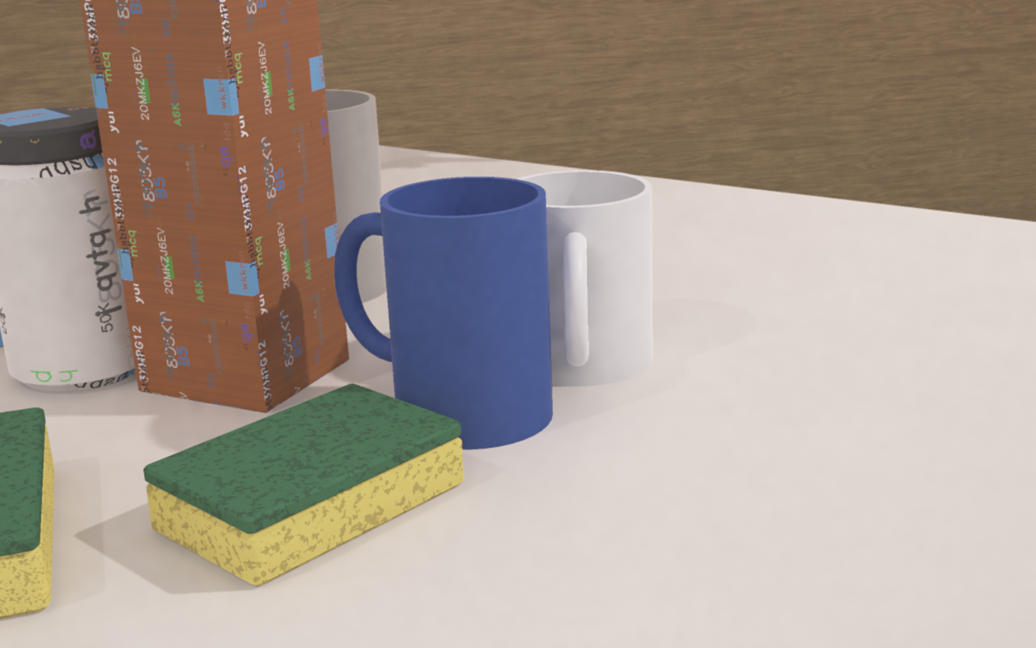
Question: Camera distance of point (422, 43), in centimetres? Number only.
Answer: 310.8

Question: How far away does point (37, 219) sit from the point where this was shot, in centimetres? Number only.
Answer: 56.8

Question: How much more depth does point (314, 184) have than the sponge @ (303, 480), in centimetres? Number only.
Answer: 13.6

